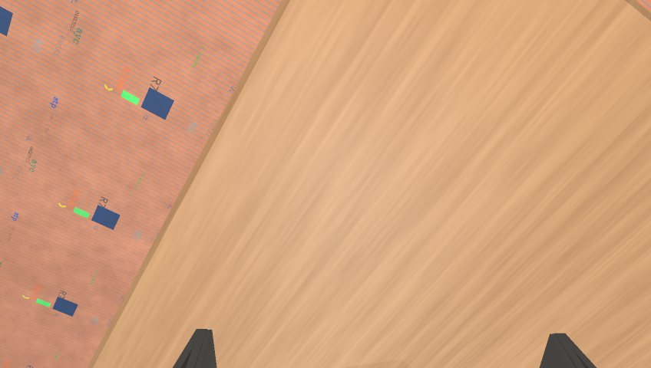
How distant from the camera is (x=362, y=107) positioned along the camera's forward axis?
5.28 inches

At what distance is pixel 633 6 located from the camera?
12.1 cm

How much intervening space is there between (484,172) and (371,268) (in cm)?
5.2

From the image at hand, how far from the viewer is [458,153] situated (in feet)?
0.464

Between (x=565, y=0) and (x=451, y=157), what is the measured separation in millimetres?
52

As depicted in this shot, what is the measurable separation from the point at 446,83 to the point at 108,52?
3.163 feet

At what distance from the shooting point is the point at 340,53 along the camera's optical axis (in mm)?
127

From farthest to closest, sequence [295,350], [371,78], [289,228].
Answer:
[295,350] → [289,228] → [371,78]

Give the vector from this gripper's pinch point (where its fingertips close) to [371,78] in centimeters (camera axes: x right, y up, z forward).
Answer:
(-0.1, 7.6, 0.8)

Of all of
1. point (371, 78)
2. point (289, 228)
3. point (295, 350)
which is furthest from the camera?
point (295, 350)

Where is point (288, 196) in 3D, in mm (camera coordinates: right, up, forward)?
(-12, -4, 148)

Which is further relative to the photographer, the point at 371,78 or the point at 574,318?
the point at 574,318

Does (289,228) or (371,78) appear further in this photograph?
(289,228)

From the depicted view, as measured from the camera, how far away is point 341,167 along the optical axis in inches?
5.65

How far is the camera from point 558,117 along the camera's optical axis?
5.35 inches

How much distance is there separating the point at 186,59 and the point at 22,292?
82.6cm

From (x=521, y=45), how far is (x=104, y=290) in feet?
4.333

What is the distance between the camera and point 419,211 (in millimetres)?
151

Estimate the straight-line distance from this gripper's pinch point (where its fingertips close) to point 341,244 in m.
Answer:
0.044

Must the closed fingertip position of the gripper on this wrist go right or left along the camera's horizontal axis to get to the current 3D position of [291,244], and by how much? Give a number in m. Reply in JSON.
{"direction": "left", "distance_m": 0.026}

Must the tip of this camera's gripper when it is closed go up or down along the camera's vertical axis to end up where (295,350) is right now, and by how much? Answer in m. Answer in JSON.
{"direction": "down", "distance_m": 0.022}

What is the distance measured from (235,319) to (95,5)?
92.0cm

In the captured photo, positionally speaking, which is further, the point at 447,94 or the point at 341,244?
the point at 341,244

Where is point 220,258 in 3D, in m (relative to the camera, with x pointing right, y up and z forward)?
(-0.037, -0.027, 0.160)

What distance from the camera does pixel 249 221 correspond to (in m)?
0.153

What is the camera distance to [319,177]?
14.5cm

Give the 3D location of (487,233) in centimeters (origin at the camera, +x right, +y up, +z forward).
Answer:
(5.6, -1.7, 15.5)
